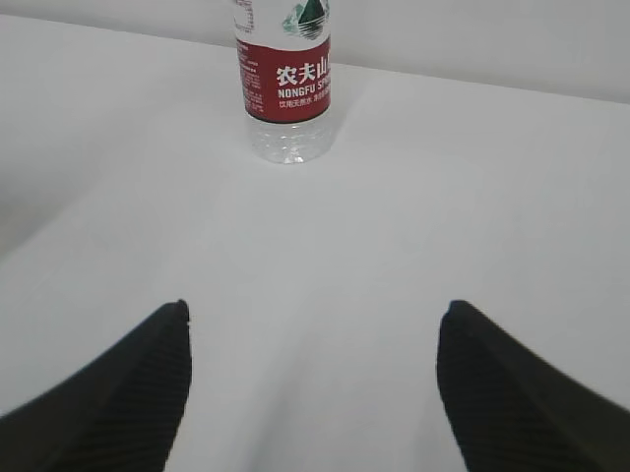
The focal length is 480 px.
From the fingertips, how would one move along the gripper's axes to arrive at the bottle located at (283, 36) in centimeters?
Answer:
Left: 1.4 centimeters, then up: 5.2 centimeters, then forward: 21.4 centimeters
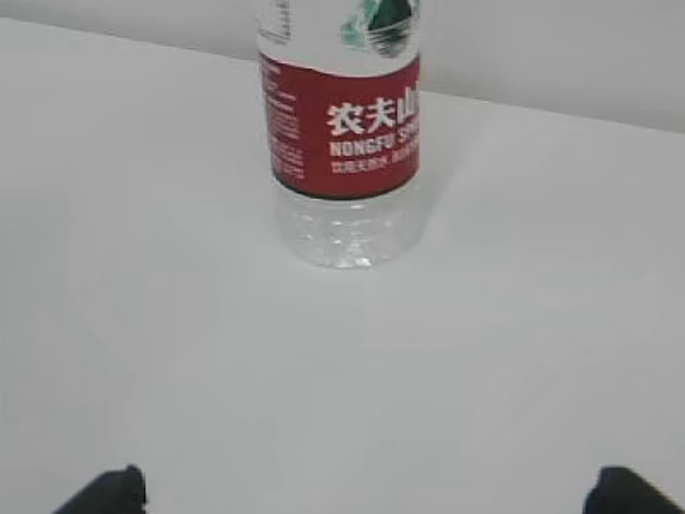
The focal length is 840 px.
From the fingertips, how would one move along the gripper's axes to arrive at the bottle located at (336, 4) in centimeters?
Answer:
Left: 0.4 centimeters, then up: 5.4 centimeters, then forward: 20.5 centimeters
